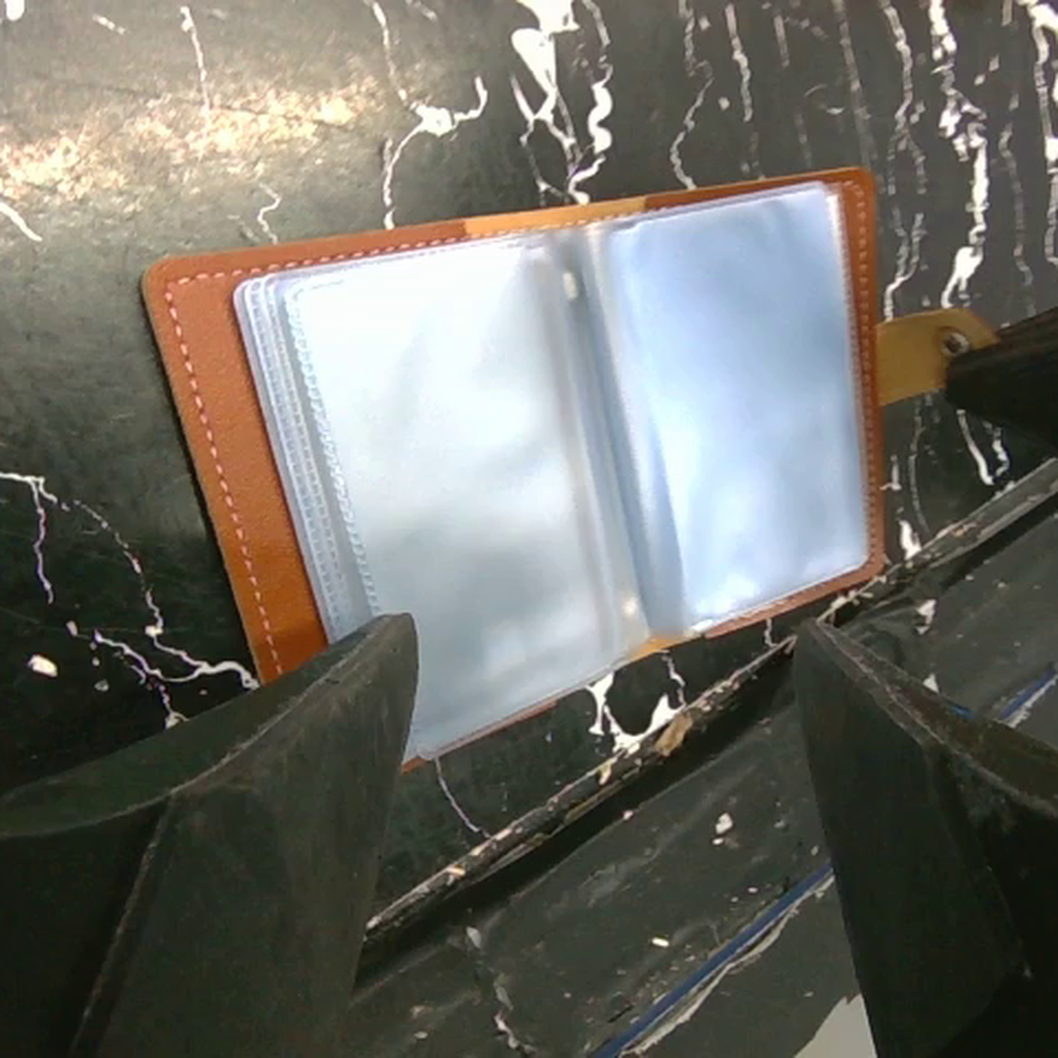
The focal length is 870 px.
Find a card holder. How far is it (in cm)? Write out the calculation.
Position in the image: (569, 435)
Endpoints: (504, 217), (568, 689)
Size in the image = √((568 - 504)² + (689 - 217)²) = 476 px
True size ≈ 10.1 cm
Distance from the camera = focal length × true size / size in the image = 870 × 10.1 / 476 = 18.5 cm
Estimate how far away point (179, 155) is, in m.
0.142
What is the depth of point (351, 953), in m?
0.113
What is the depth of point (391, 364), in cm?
16.0
